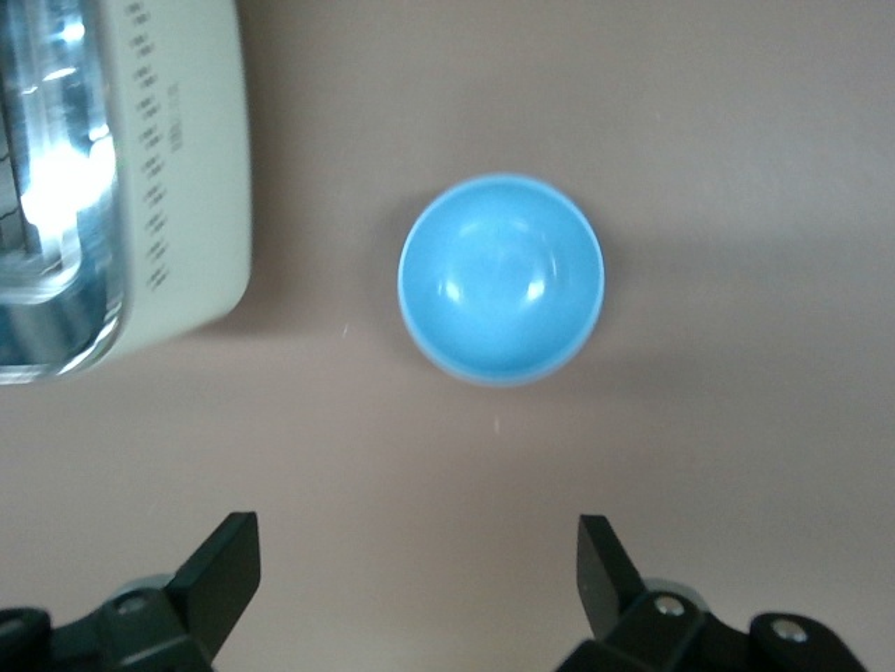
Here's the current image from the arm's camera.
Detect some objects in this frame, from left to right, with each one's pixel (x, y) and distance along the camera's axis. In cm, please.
white kitchen appliance: [125, 171]; 24.1 cm
blue bowl: [501, 279]; 39.6 cm

